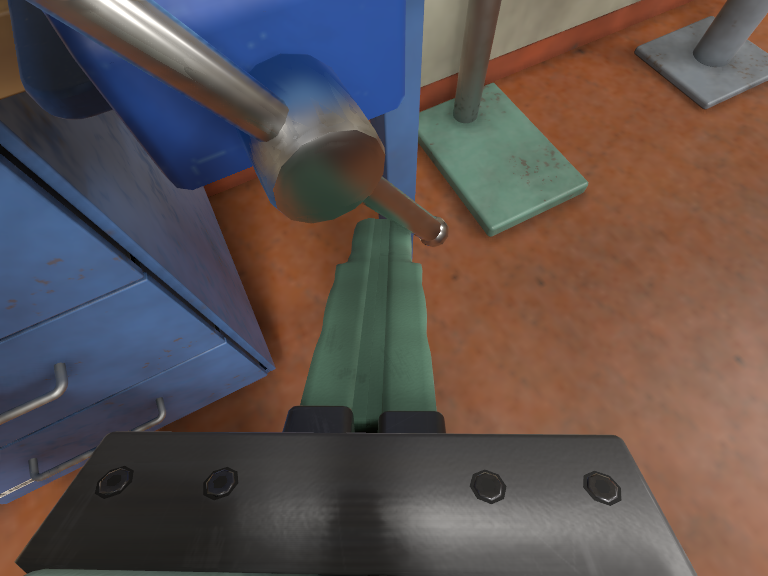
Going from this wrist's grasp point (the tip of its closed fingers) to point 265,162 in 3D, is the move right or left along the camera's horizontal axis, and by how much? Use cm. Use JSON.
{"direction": "left", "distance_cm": 2.5}

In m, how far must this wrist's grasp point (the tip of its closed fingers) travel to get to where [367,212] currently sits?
1.073

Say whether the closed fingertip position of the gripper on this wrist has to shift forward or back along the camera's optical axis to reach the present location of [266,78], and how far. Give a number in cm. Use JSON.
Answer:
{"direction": "back", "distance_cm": 7.7}

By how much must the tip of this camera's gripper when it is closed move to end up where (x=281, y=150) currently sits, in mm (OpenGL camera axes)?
(-21, 7, 83)

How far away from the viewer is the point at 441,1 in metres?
1.101

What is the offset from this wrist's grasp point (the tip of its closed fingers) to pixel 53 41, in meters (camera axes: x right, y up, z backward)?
(-0.142, 0.085, -0.008)

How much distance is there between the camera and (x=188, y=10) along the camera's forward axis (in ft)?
0.267

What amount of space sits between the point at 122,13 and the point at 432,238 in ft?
0.382

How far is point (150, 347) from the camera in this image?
1.907 feet

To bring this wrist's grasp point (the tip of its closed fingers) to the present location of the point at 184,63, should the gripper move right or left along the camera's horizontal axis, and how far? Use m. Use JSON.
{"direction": "left", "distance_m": 0.032}

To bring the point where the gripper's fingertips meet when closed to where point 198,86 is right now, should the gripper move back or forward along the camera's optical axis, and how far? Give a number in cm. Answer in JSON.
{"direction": "back", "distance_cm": 9.8}

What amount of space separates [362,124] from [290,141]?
0.016 metres

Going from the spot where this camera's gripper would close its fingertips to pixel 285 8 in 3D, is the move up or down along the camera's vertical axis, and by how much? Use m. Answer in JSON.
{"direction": "up", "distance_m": 0.040}

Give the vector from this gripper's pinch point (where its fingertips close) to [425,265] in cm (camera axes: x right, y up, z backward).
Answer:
(11.6, 4.2, -96.7)

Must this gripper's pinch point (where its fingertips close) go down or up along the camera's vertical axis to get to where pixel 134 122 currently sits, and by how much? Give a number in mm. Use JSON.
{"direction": "up", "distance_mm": 17}

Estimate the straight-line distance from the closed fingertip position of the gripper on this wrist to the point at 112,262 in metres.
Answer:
0.378

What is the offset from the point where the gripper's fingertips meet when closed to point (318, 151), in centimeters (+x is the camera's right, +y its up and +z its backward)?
(-1.3, 0.7, 8.3)

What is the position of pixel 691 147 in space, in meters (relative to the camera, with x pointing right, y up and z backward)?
(0.967, 0.442, -1.277)

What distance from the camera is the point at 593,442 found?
2.38 inches

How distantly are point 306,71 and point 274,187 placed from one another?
0.028 metres
